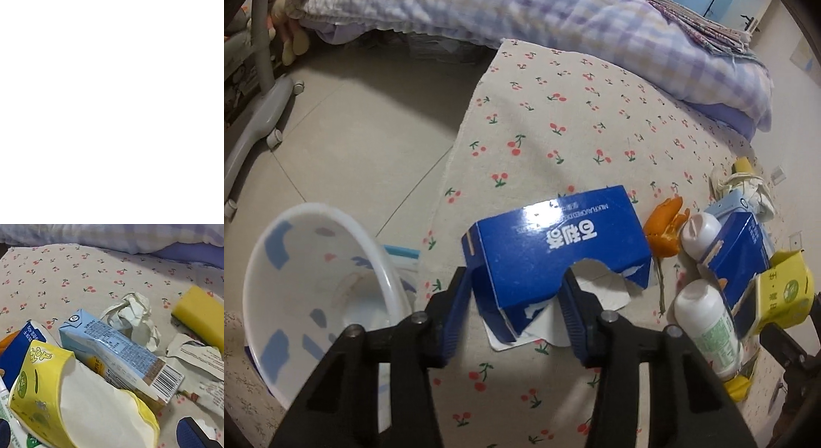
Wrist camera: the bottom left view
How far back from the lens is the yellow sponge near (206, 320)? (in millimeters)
From the lens, the yellow sponge near (206, 320) is about 207 millimeters away.
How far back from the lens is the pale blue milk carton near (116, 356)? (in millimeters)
From the lens, the pale blue milk carton near (116, 356) is about 164 millimeters away.
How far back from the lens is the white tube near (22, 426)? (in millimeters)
From the lens, the white tube near (22, 426) is about 152 millimeters away.
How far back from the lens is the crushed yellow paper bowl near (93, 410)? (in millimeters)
From the lens, the crushed yellow paper bowl near (93, 410) is about 104 millimeters away.
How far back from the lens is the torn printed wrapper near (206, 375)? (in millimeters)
From the lens, the torn printed wrapper near (206, 375) is about 191 millimeters away.
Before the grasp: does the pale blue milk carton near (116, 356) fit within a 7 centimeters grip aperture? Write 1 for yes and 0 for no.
1
